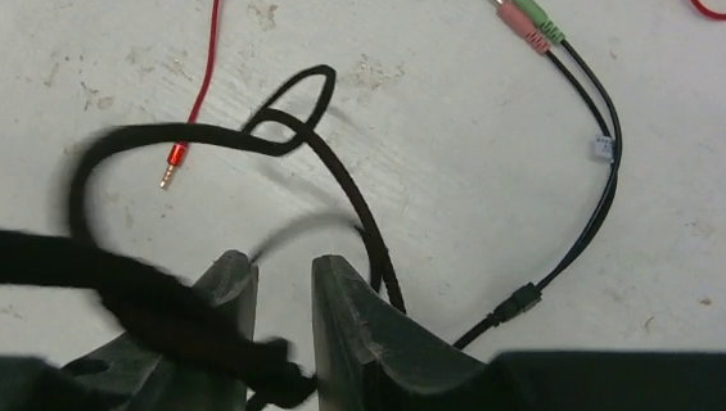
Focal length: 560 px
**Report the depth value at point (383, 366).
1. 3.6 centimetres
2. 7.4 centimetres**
2

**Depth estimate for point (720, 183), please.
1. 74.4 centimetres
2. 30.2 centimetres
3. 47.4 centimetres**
2

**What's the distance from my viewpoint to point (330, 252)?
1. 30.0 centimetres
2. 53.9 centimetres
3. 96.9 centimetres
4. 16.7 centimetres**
1

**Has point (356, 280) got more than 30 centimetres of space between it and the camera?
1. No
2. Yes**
1

